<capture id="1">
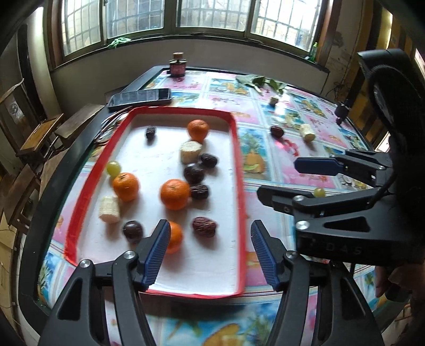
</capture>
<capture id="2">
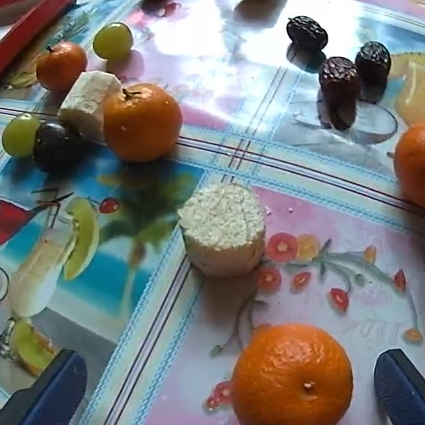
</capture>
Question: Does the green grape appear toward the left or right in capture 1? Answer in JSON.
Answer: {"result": "left"}

